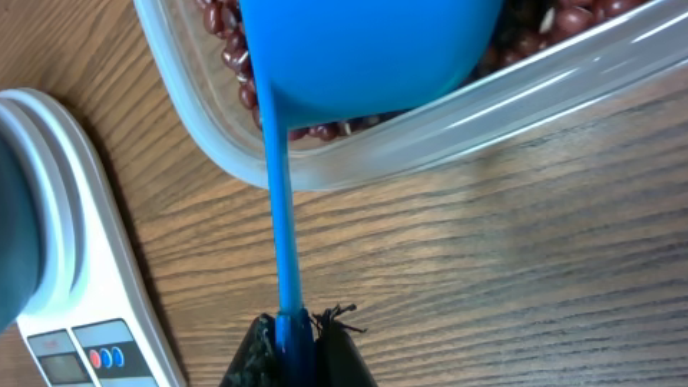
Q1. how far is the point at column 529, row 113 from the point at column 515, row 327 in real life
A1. roughly 10.5 cm

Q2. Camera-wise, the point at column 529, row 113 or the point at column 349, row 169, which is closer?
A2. The point at column 529, row 113 is in front.

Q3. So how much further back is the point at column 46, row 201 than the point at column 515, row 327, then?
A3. Approximately 7.4 cm.

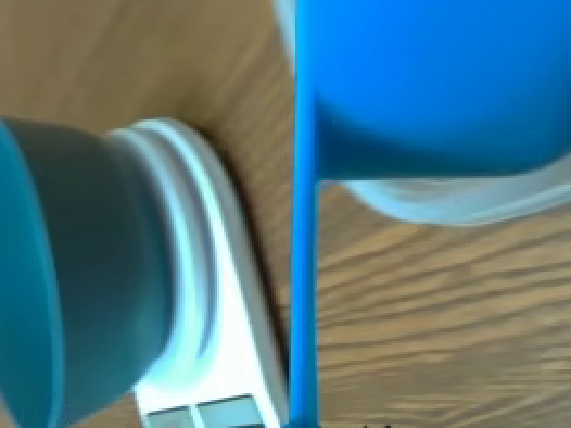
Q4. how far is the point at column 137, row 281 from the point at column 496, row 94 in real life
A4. roughly 25.6 cm

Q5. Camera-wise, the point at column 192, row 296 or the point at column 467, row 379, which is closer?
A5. The point at column 467, row 379 is in front.

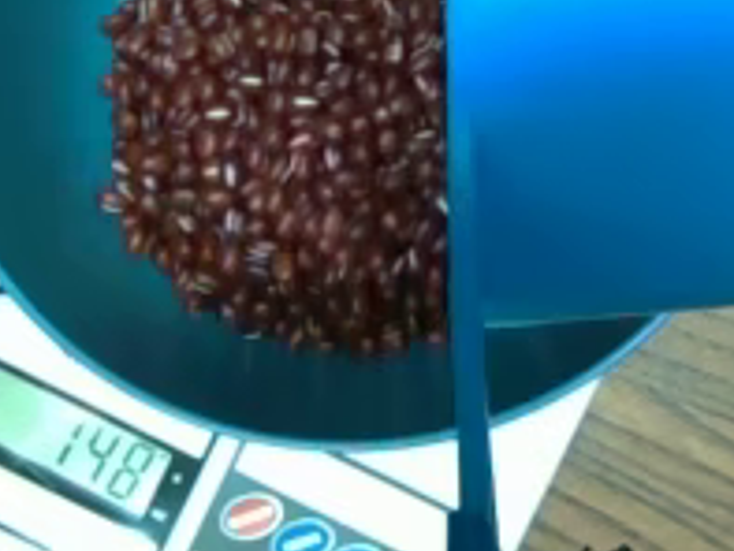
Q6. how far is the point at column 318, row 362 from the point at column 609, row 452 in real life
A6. roughly 9.9 cm

